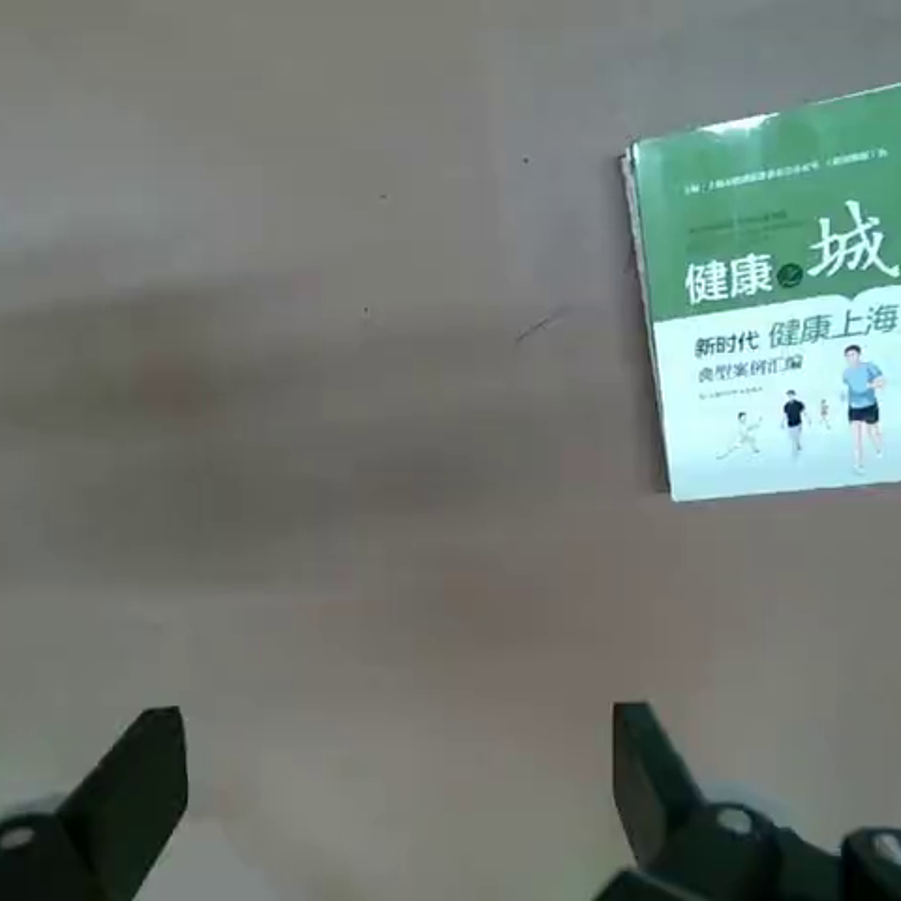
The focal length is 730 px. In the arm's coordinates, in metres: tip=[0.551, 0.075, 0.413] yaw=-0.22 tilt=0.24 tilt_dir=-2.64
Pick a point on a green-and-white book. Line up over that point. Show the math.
Green-and-white book: pixel (791, 286)
Going straight down, the gripper lands at: (534, 379)
Offset right in the image: about 0.163 m
Offset up in the image: about 0.070 m
Image right, in the arm's axes = (cos(yaw), sin(yaw)) = (cos(-0.22), sin(-0.22)) = (0.976, -0.218)
Image up, in the arm's axes = (-sin(yaw), cos(yaw)) = (0.218, 0.976)
Move = offset right * image right + offset up * image up = 0.163 * (0.976, -0.218) + 0.070 * (0.218, 0.976) = (0.174, 0.033) m
New position = tip + move = (0.551, 0.075) + (0.174, 0.033) = (0.725, 0.108) m
Distance to move = sqrt(0.174^2 + 0.033^2) = 0.177 m
Lined up to begin with (within 0.02 m)? 0.177 >= 0.02, so no
